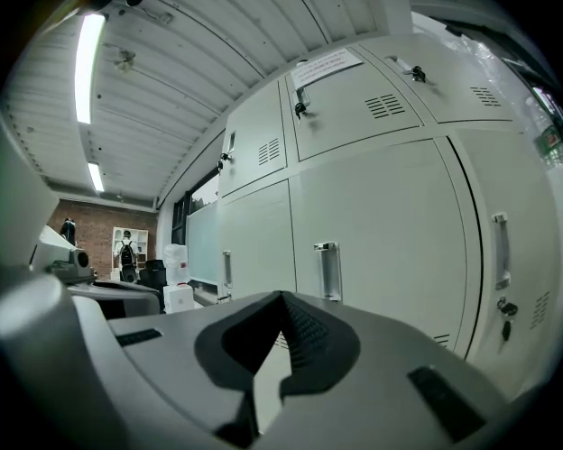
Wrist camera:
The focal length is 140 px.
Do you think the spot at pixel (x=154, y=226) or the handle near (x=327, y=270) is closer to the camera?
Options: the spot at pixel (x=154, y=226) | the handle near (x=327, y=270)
the handle near (x=327, y=270)
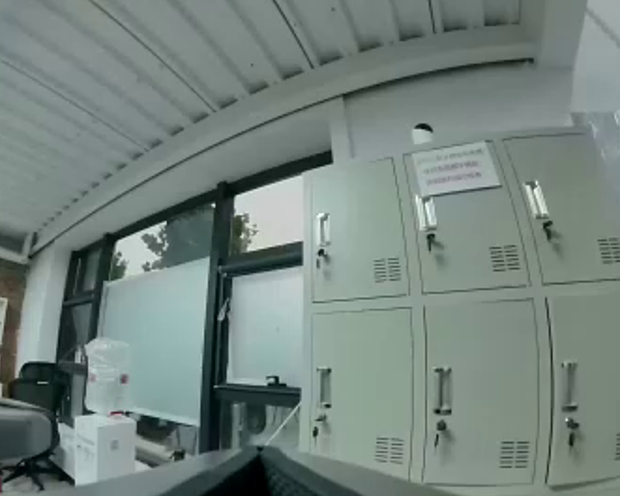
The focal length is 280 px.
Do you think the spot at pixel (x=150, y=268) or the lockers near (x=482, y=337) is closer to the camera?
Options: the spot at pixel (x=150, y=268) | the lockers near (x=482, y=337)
the lockers near (x=482, y=337)
